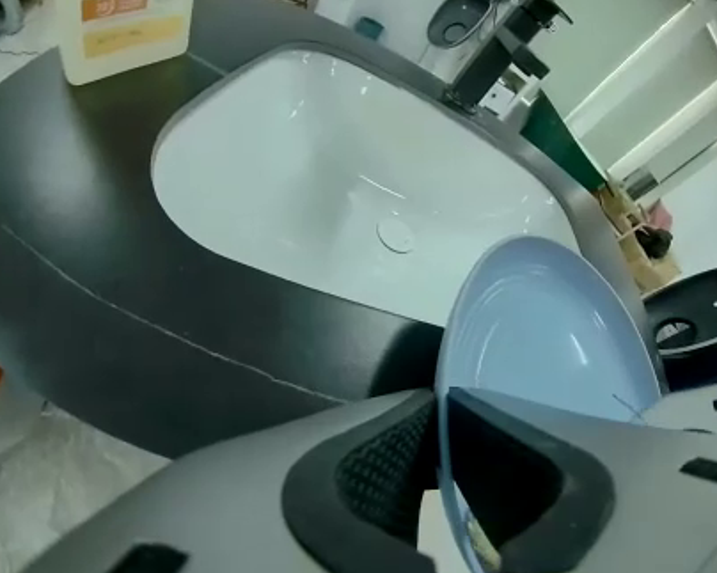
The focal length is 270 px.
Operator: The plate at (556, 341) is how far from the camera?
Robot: Roughly 15.1cm
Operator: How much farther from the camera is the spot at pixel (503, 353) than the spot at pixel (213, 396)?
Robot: Roughly 4.2cm
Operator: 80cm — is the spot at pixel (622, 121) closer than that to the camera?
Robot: No
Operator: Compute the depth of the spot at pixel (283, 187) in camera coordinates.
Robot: Roughly 27.6cm
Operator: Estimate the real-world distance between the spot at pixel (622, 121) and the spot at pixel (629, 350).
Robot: Roughly 359.9cm
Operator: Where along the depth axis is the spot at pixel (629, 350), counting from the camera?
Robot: Roughly 14.8cm
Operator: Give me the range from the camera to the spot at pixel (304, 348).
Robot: Roughly 11.5cm
